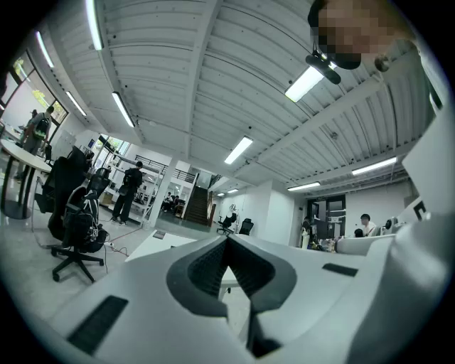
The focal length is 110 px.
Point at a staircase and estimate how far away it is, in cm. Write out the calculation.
Position in the image: (196, 210)
Endpoints: (188, 202), (207, 207)
Span in the image = √((207 - 188)² + (207 - 202)²) = 20 px
Real span ≈ 98.4 cm
Distance = focal length × real span / span in the image = 110 × 98.4 / 20 = 541.2 cm
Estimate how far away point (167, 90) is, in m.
1.59
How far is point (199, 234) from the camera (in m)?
3.79
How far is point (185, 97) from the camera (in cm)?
174.5
